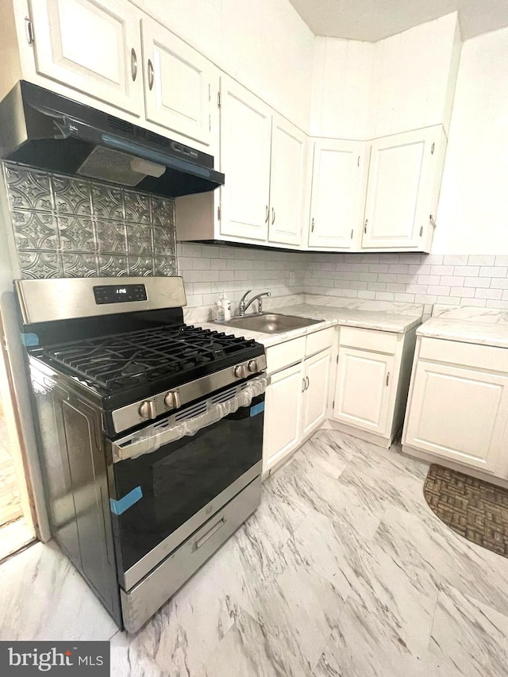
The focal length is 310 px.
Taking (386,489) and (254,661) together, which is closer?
(254,661)

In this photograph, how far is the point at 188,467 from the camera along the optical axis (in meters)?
1.17

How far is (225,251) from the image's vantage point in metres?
2.12

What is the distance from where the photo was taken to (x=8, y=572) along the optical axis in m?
1.35

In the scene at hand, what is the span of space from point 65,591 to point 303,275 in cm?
275

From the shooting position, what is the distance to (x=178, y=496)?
3.75 ft

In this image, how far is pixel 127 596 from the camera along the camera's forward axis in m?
1.02

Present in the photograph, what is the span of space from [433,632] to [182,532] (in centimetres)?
102

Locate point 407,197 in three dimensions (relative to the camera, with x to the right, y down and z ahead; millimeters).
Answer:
(1071, -985, 2148)

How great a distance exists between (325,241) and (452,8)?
147cm

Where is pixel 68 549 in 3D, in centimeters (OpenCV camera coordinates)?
(-82, 94, 137)

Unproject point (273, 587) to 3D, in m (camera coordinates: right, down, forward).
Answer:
(0.08, 1.06, 1.31)

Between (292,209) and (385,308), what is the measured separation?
1163mm

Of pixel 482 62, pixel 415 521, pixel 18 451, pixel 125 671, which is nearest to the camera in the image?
pixel 125 671

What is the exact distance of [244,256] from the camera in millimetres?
2289

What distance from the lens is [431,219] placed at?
2.23 m

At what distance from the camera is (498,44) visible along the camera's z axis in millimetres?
2014

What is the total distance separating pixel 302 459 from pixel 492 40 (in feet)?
10.1

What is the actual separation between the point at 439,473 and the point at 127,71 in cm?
271

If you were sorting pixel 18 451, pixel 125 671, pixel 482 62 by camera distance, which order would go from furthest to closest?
pixel 482 62 → pixel 18 451 → pixel 125 671

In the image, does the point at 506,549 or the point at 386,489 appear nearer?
the point at 506,549

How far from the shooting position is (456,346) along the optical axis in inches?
74.1
